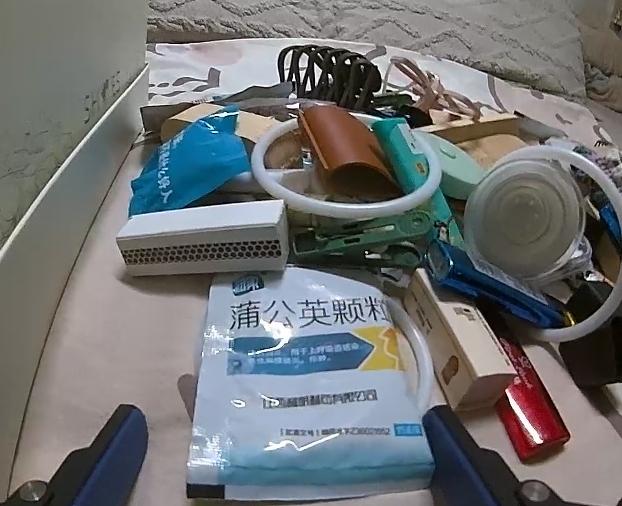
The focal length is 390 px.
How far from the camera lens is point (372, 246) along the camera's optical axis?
14.5cm

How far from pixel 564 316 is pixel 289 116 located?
0.165 metres

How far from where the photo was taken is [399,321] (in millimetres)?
138

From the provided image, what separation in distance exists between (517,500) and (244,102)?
216mm

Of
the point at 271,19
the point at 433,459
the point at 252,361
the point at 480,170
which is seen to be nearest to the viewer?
the point at 433,459

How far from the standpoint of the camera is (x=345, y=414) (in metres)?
0.100

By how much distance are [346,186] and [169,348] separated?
91 millimetres

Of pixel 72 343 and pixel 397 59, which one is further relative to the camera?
pixel 397 59

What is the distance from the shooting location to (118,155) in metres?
0.201

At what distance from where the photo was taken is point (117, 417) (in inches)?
3.42

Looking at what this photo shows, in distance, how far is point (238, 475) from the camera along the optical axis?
86 mm

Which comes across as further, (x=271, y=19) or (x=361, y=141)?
(x=271, y=19)

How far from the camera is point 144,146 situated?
236 mm

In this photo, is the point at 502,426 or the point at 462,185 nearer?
the point at 502,426

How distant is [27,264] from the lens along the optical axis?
96mm

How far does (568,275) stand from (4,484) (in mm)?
241

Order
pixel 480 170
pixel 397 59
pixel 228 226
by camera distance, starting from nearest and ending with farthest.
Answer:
pixel 228 226 < pixel 480 170 < pixel 397 59

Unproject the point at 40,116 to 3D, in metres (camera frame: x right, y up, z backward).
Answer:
(-0.086, 0.048, -0.100)

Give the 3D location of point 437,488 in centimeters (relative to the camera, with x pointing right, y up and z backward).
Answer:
(3.8, -6.5, -9.2)

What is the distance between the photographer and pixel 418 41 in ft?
2.138

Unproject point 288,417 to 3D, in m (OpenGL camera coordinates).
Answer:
(-0.006, -0.044, -0.099)

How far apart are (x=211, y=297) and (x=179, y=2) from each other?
2.061 feet

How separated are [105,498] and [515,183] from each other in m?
0.171
